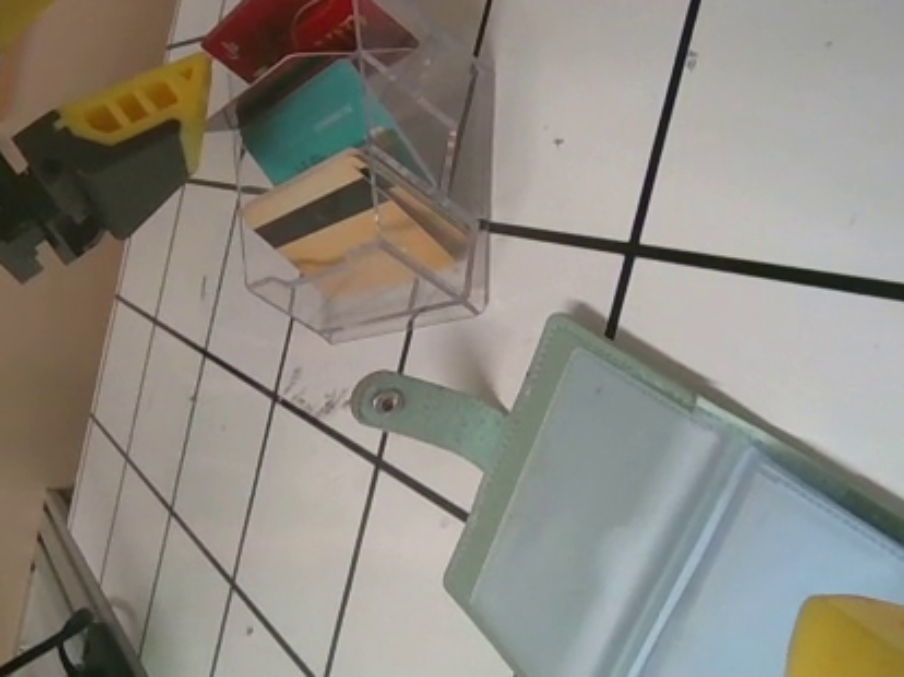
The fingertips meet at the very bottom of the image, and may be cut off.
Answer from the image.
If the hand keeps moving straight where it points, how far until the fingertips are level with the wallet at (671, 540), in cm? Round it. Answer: Looks like 11 cm.
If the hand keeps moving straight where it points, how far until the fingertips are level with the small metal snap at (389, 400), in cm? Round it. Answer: Looks like 18 cm.
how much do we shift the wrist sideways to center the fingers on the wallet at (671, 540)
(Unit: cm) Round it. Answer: Roughly 8 cm right for the wallet at (671, 540).
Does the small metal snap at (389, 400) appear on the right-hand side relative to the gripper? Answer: Yes.
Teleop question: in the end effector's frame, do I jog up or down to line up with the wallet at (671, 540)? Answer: In the gripper's own frame, pointing straight at the wallet at (671, 540) requires the gripper to move down.
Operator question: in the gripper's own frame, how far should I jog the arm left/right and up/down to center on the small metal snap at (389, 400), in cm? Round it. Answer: It's 1 cm right and 8 cm down in the gripper's frame.
